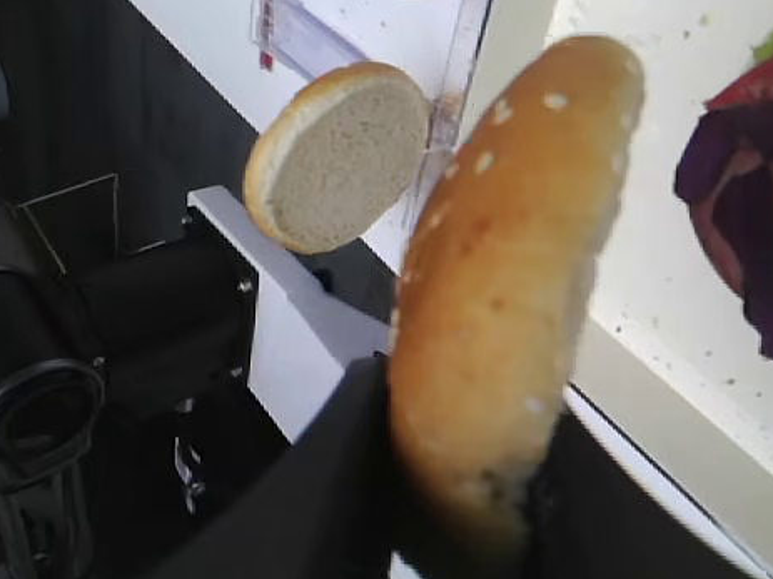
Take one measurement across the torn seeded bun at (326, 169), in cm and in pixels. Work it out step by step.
True size ≈ 8.4 cm
Endpoints: (269, 236), (408, 77)
Size in the image = √((408 − 269)² + (236 − 77)²) = 211 px
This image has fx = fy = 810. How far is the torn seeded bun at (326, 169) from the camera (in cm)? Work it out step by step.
Distance from the camera = focal length × true size / size in the image = 810 × 8.4 / 211 = 32.2 cm
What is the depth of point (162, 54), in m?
2.557
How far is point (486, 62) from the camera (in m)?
0.295
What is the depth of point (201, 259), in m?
0.481
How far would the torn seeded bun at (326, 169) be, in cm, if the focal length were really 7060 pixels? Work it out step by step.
Distance from the camera = focal length × true size / size in the image = 7060 × 8.4 / 211 = 281.1 cm
